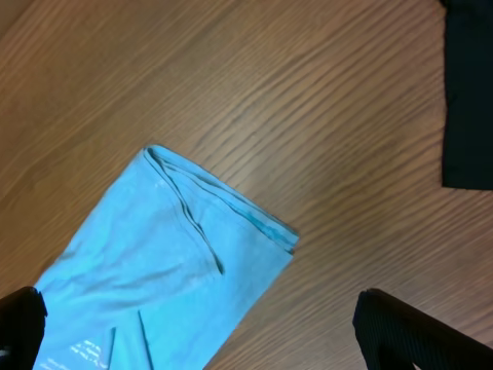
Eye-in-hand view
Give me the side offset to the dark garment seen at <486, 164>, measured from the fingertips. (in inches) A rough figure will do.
Estimate: 10 in to the right.
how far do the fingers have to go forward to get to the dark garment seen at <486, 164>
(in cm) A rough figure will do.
I'd say 19 cm.
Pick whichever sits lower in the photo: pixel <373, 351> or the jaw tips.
In the photo, pixel <373, 351> appears lower than the jaw tips.
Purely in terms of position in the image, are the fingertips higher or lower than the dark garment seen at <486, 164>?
In the image, the fingertips appear lower than the dark garment seen at <486, 164>.
